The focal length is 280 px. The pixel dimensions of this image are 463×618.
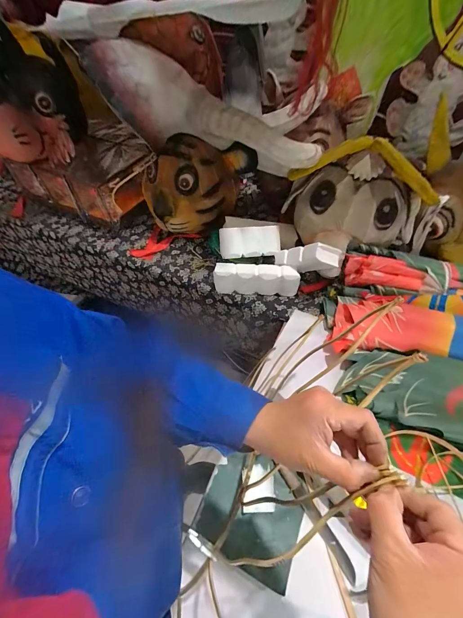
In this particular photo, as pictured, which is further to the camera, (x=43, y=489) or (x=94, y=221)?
(x=94, y=221)

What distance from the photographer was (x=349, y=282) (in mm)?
883

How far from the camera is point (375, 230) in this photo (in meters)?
0.854

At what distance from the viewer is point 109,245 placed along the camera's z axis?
1.176m

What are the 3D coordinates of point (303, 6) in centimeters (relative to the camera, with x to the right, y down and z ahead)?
(26.6, -112.1, 104.0)

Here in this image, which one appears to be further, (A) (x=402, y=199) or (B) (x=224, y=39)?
(B) (x=224, y=39)

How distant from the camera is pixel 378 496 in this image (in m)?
0.225

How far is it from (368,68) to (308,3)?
1.078 ft

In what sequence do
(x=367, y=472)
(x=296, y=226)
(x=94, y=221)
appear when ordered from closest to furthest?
(x=367, y=472) → (x=296, y=226) → (x=94, y=221)

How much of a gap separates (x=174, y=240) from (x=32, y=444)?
1.028m

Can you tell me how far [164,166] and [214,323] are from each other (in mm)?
601

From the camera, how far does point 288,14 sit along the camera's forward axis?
3.467 ft

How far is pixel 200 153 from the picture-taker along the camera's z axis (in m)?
1.034

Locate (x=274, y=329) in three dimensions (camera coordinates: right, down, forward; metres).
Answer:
(0.150, 0.071, 0.971)

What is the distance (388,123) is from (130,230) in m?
1.293

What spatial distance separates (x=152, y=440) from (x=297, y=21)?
1.568m

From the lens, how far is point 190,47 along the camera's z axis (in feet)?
3.465

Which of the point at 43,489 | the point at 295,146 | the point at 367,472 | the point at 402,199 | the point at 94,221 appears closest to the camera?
the point at 43,489

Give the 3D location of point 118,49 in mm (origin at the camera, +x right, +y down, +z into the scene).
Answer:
(-319, -731, 790)

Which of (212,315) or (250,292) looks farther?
(212,315)

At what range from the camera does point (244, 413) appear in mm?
331

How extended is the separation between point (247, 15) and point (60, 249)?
1.219 meters

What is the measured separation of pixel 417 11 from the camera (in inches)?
35.79
